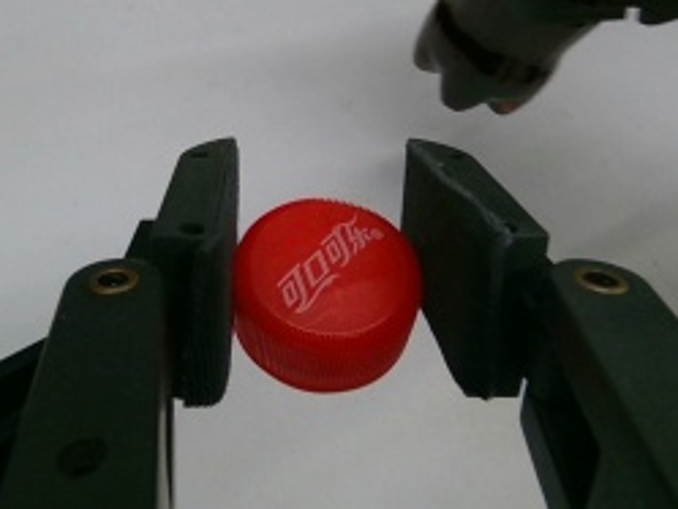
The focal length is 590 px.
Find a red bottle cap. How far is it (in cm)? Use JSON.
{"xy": [325, 298], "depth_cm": 9.0}
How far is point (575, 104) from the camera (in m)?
0.399
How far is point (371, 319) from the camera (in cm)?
8.9
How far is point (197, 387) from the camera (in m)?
0.082
